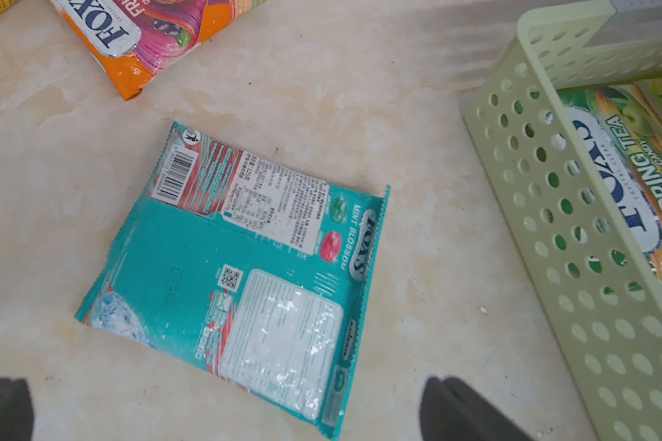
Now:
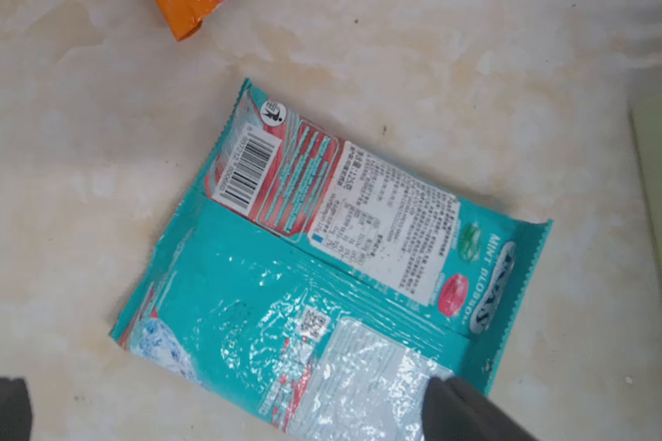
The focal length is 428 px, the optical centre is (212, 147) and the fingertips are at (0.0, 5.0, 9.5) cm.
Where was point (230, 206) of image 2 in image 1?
[164, 200]
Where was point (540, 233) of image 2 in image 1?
[384, 199]
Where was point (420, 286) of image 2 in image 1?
[305, 241]
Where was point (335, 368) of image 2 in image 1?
[250, 311]
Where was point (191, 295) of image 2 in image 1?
[137, 267]
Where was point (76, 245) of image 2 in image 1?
[49, 254]
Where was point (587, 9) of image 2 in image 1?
[401, 64]
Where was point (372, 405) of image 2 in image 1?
[283, 337]
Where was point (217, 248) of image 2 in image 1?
[156, 230]
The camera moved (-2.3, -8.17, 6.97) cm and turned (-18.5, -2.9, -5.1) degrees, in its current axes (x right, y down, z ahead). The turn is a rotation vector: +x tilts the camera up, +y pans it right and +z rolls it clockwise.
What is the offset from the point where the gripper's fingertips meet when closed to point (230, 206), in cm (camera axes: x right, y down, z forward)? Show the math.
Same point in image 1: (164, 200)
Lens distortion: small
Without the rotation = (164, 200) rotated by (18.5, 2.9, 5.1) degrees = (187, 57)
Parallax in y = 57 - 206 = -149 px
Pixels from centre = 57 - 147 = -90 px
Depth = (focal length · move down - pixels from centre · move ahead) / parallax = (428 · (-8.17) - (-90) · 6.97) / (-149) = (-3496.76 - (-627.3)) / (-149) = -2869.46 / (-149) = 19.3 cm
Right of the camera ≈ 0.8 cm
Down from the camera ≈ 2.5 cm
From the fingertips = (right, down, depth) - fingertips = (0.8, 2.5, 19.3) - (0.0, 5.0, 9.5) = (0.8, -2.5, 9.8) cm
Would the fingertips close on that exact spot? no
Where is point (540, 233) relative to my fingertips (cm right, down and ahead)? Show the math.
Same point in image 1: (384, 199)
Lens distortion: small
Without the rotation = (384, 199) rotated by (18.5, 2.9, 5.1) degrees = (412, 76)
Parallax in y = 76 - 233 = -157 px
Pixels from centre = 76 - 147 = -71 px
Depth = (focal length · move down - pixels from centre · move ahead) / parallax = (428 · (-8.17) - (-71) · 6.97) / (-157) = (-3496.76 - (-494.87)) / (-157) = -3001.89 / (-157) = 19.1 cm
Right of the camera ≈ 14.6 cm
Down from the camera ≈ 3.5 cm
From the fingertips = (right, down, depth) - fingertips = (14.6, 3.5, 19.1) - (0.0, 5.0, 9.5) = (14.6, -1.5, 9.6) cm
Would the fingertips close on that exact spot? no
